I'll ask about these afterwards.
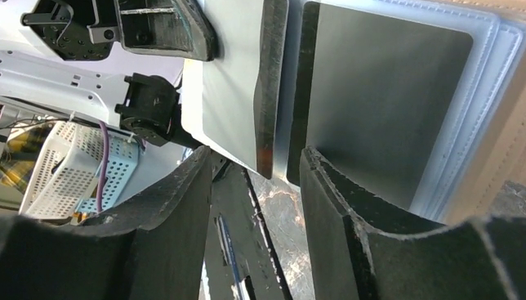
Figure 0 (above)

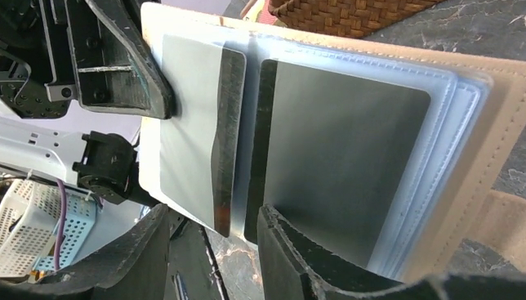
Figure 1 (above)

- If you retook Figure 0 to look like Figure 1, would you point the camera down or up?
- up
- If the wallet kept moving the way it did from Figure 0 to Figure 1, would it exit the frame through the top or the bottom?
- the bottom
